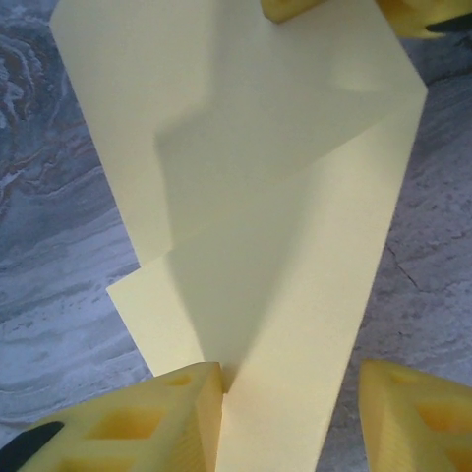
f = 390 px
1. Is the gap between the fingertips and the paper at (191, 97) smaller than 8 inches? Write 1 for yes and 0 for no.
1
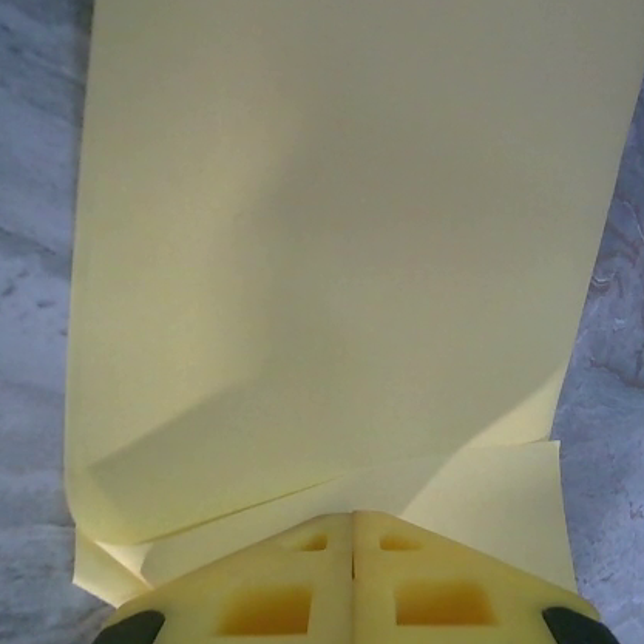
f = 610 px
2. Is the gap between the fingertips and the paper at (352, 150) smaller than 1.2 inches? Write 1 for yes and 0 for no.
0
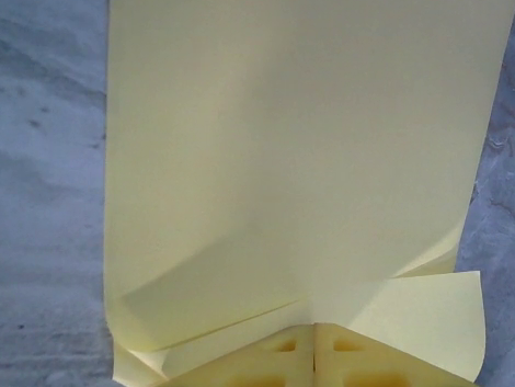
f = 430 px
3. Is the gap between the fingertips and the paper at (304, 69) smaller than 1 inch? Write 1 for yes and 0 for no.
0
